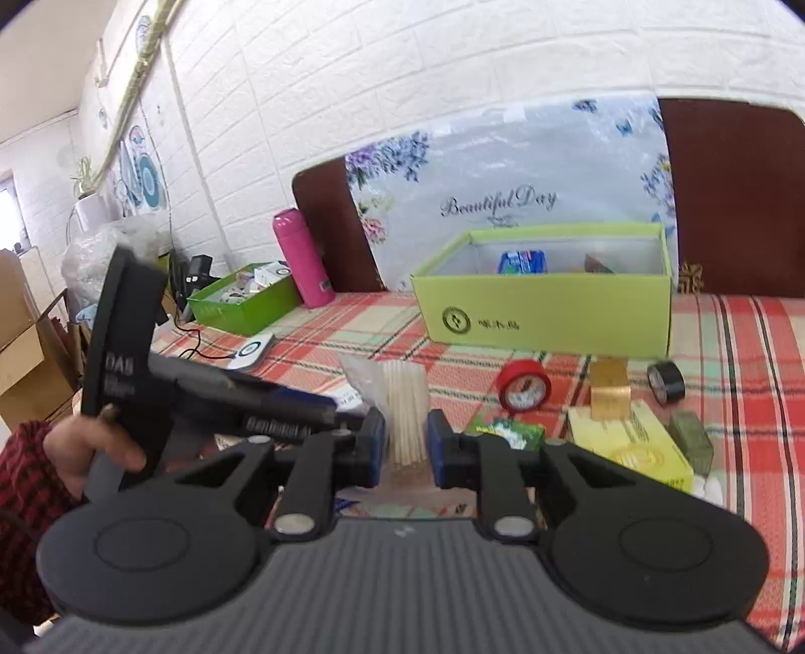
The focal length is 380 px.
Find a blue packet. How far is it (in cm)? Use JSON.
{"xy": [521, 262], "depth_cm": 44.6}
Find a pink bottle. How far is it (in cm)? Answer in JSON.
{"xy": [301, 257], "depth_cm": 68.0}
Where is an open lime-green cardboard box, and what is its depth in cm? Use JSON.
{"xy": [549, 312], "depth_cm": 34.5}
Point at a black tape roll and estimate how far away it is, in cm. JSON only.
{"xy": [665, 383], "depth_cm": 24.8}
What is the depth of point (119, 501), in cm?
5.0
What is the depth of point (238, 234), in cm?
91.3
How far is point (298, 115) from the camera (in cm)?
61.0
